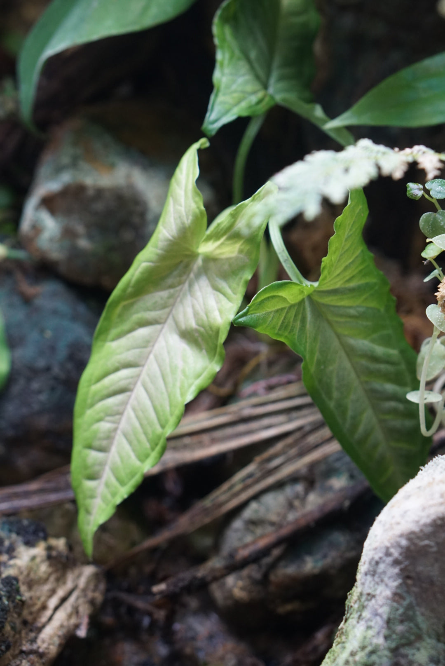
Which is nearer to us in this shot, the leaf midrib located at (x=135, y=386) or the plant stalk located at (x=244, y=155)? The leaf midrib.
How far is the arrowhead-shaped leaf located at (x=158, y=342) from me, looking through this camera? 18.1 cm.
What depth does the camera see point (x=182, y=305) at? 17.9 cm.
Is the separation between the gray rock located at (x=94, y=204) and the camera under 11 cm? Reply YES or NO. NO.
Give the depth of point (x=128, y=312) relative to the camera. 18.5 cm.
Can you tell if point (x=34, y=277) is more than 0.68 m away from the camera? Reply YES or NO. NO.
